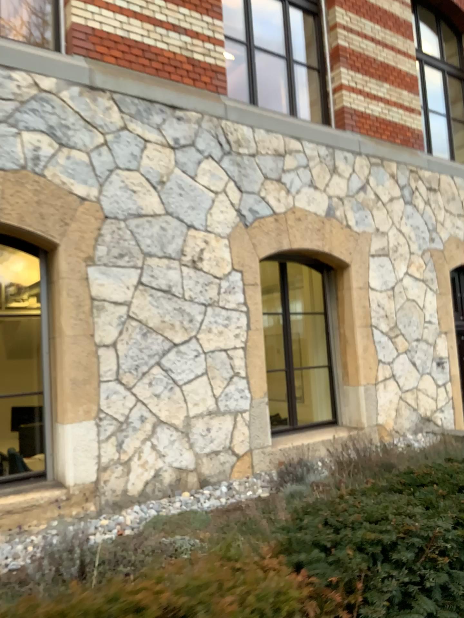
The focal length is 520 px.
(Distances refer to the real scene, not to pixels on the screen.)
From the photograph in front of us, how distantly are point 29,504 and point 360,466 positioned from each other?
2.44 metres

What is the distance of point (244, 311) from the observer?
16.2ft

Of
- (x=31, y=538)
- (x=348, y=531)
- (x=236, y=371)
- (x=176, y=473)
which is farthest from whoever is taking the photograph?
(x=236, y=371)

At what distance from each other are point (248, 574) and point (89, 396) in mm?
2912

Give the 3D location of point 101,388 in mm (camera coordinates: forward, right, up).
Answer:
(4109, -1026, -685)

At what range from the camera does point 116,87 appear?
439cm

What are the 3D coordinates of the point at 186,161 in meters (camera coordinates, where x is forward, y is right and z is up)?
(4.74, -0.41, 1.29)

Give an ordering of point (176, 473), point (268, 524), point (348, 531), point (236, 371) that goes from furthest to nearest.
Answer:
point (236, 371) > point (176, 473) > point (268, 524) > point (348, 531)

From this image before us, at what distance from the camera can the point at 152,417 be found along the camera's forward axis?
14.0 feet

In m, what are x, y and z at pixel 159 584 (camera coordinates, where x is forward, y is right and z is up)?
(1.21, -0.17, -0.66)

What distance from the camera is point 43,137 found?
13.1ft

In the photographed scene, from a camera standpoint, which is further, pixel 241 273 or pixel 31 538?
pixel 241 273

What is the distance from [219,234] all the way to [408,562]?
3775 mm

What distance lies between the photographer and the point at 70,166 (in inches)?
161

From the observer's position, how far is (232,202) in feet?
16.4

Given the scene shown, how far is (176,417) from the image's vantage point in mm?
4402

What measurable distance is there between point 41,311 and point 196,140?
2.10 metres

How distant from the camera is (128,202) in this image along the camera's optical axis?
436 centimetres

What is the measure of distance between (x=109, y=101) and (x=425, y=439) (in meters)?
3.80

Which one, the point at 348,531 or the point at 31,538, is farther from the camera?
the point at 31,538

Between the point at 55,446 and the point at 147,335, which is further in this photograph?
the point at 147,335

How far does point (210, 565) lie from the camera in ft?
4.48

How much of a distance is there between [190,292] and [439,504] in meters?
3.31
